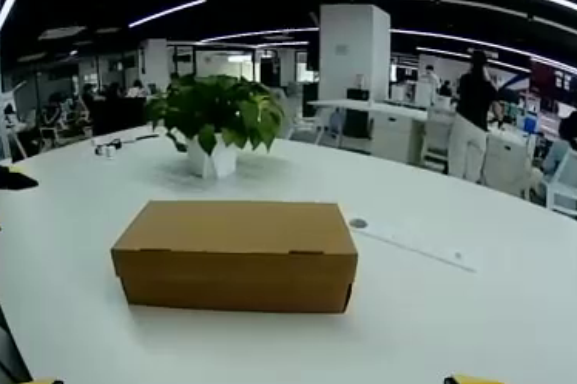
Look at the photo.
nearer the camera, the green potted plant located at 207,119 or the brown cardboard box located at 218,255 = the brown cardboard box
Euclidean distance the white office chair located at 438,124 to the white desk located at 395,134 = 46 cm
